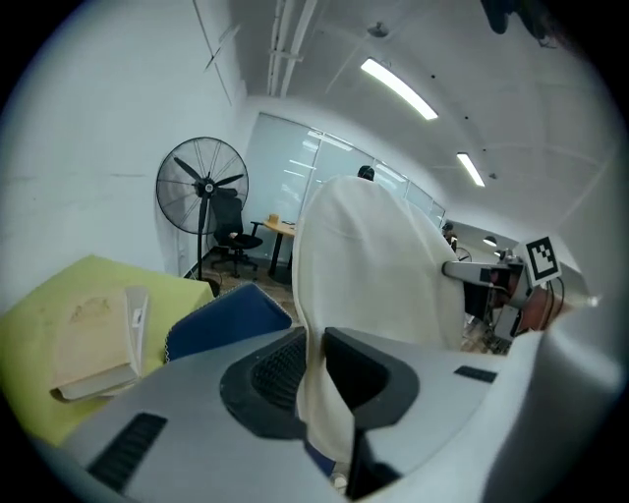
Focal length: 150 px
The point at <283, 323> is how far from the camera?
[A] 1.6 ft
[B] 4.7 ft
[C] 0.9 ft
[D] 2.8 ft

[A]

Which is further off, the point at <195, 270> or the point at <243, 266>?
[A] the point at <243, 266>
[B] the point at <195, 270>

[A]

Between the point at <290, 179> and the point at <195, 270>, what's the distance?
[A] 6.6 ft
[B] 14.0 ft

[A]

